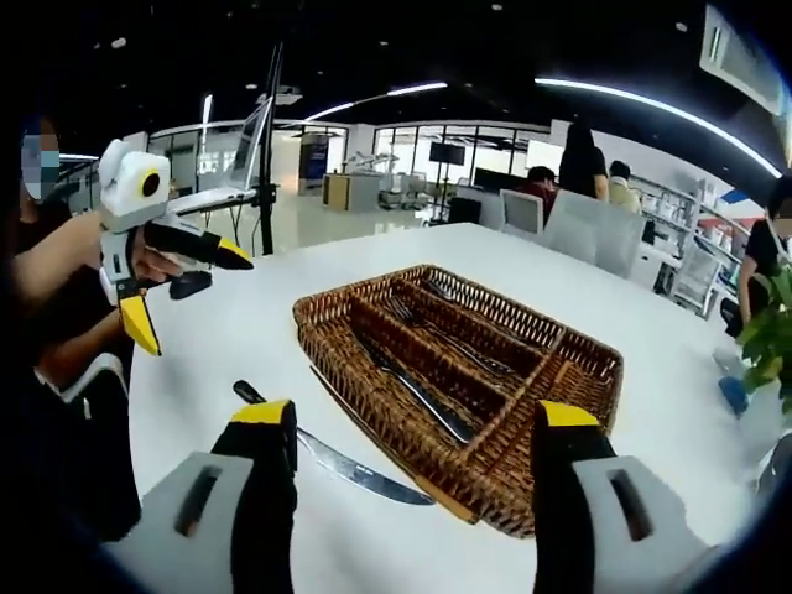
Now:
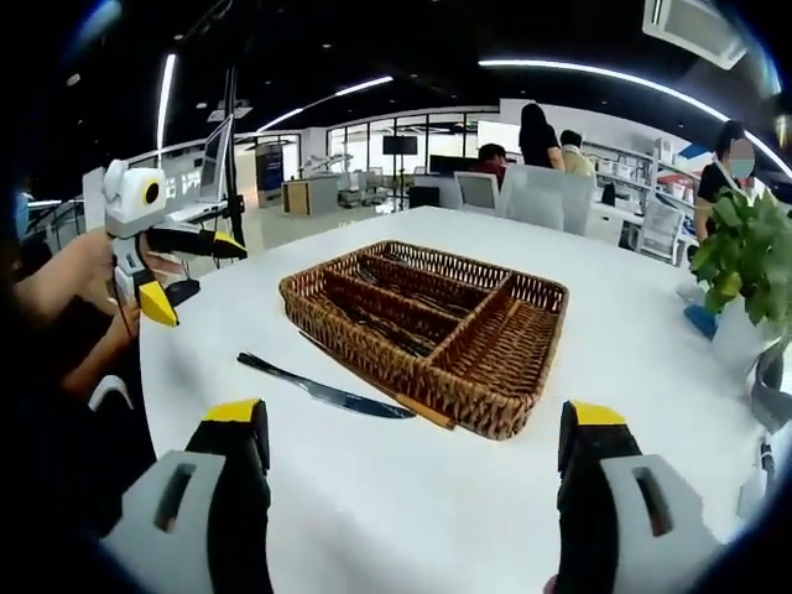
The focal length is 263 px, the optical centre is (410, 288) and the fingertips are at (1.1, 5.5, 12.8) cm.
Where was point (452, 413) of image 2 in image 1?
[478, 509]
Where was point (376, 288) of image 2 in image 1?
[410, 333]
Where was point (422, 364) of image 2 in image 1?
[457, 462]
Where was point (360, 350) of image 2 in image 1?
[380, 418]
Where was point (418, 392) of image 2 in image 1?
[443, 481]
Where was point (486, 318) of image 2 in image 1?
[533, 385]
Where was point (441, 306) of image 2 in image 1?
[482, 360]
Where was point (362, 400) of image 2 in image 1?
[373, 475]
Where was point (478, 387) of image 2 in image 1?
[519, 500]
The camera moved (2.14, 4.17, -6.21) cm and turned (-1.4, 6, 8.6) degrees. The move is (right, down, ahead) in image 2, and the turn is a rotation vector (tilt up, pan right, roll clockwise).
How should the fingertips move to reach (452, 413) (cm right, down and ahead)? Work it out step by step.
Same point in image 1: (478, 509)
Lens distortion: too large to triangulate
Depth by eye: about 20.5 cm
Right of the camera: about 3.6 cm
Down from the camera: about 10.8 cm
From the fingertips = (right, down, depth) - fingertips = (3.6, 10.8, 20.5) - (1.1, 5.5, 12.8) = (2.5, 5.3, 7.7) cm
Between the fingers? no
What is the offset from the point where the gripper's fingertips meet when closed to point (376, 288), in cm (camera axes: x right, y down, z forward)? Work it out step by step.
Same point in image 1: (410, 333)
Lens distortion: small
Without the rotation = (410, 333) rotated by (1.4, -6, -8.6) degrees = (389, 328)
Shift in y = 328 - 288 = 40 px
Pixels from centre = 328 - 288 = 40 px
Depth = (focal length * move down - pixels from centre * move ahead) / shift = (263 * 4.17 - 40 * (-6.21)) / 40 = (1096.71 - (-248.4)) / 40 = 1345.11 / 40 = 33.6 cm
Right of the camera = (x - centre x) * depth / focal length = (376 - 410) * 33.6 / 263 = -4.3 cm
Down from the camera = (y - centre y) * depth / focal length = (288 - 288) * 33.6 / 263 = 0.0 cm
From the fingertips = (right, down, depth) - fingertips = (-4.3, 0.0, 33.6) - (1.1, 5.5, 12.8) = (-5.4, -5.5, 20.8) cm
Between the fingers? no
